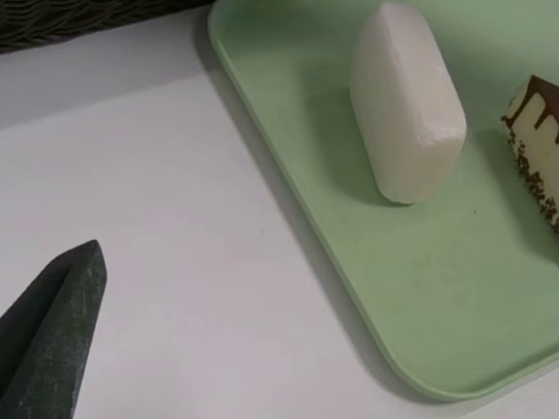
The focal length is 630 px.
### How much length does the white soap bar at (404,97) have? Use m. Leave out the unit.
0.09

